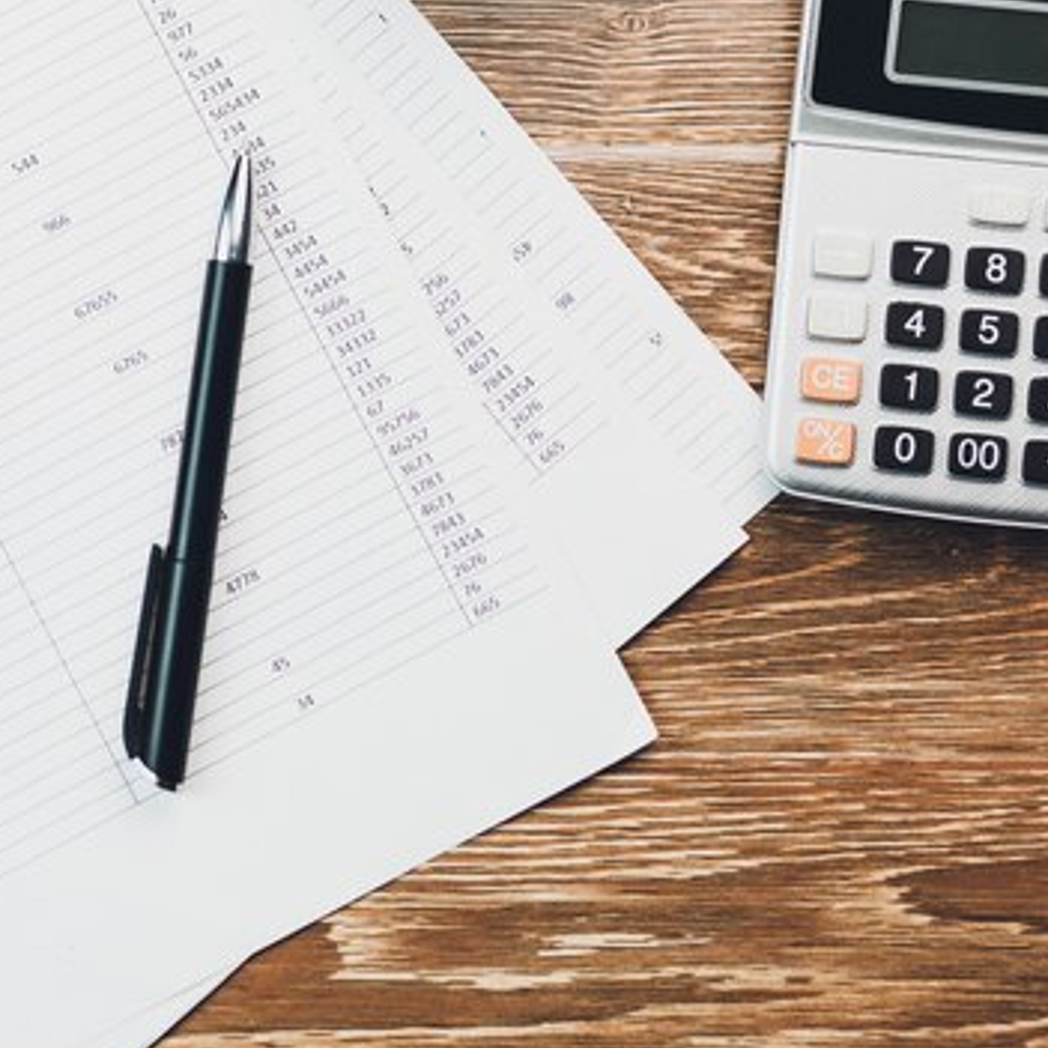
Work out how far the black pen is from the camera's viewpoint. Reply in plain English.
The camera sees the black pen at a depth of 66.5 cm.
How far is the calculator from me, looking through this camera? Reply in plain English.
In camera coordinates, the calculator has a depth of 66.8 cm.
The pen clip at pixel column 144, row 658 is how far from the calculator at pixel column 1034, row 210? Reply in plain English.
The segment joining the calculator at pixel column 1034, row 210 and the pen clip at pixel column 144, row 658 has a length of 22.2 cm.
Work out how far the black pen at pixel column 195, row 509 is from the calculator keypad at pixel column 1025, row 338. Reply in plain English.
The distance of the black pen at pixel column 195, row 509 from the calculator keypad at pixel column 1025, row 338 is about 18.8 cm.
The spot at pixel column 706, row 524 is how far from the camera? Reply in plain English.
The spot at pixel column 706, row 524 lies at roughly 68.2 cm from the camera.
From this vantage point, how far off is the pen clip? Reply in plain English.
The pen clip lies at roughly 66.8 cm from the camera.
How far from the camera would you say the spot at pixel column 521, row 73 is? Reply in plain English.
Relative to the camera, the spot at pixel column 521, row 73 sits at a depth of 68.0 cm.
